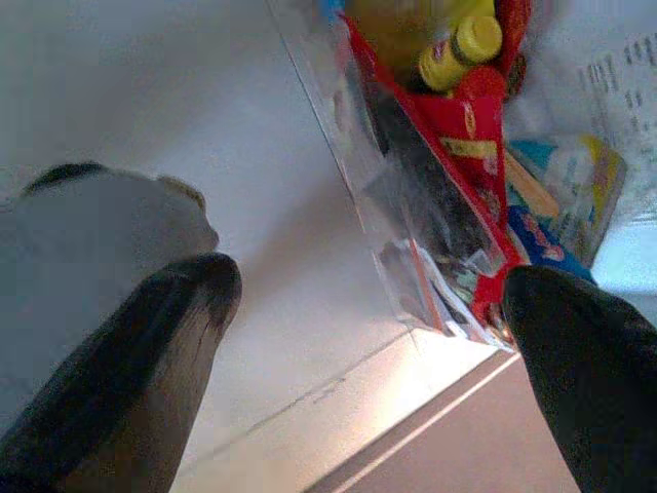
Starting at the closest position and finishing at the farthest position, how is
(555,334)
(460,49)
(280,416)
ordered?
(555,334) < (460,49) < (280,416)

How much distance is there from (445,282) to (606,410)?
29.0cm

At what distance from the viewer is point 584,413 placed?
0.072 meters

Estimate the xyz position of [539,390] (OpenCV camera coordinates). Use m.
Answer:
(0.045, 0.032, 0.089)

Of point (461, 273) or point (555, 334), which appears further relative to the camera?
point (461, 273)

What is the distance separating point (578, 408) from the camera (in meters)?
0.074

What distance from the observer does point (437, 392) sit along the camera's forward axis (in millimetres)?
652

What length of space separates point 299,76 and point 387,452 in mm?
546

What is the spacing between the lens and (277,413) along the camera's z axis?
1.812 ft

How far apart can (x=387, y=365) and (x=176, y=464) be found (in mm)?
588

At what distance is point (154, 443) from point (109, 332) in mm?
19

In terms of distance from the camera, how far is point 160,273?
77 mm

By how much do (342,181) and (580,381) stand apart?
529 mm

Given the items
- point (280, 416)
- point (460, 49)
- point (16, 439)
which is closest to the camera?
point (16, 439)

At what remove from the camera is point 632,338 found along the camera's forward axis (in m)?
0.065

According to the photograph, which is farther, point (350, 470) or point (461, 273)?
point (350, 470)

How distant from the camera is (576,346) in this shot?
73mm

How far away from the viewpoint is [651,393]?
0.058 metres

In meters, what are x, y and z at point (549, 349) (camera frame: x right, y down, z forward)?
(0.044, 0.022, 0.083)

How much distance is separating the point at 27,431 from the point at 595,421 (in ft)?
0.278

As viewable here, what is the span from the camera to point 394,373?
0.634m

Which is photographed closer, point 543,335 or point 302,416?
point 543,335

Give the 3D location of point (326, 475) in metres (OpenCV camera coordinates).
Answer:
(-0.002, 0.324, 0.571)
